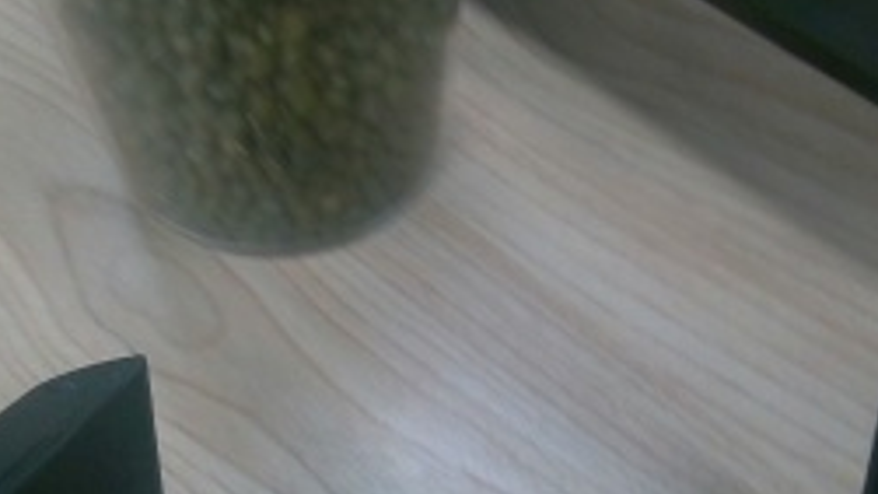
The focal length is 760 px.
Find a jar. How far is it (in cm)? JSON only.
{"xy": [260, 22], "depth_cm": 9.3}
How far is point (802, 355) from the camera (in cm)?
12.1
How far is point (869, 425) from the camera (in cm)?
11.5
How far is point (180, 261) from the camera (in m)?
0.125
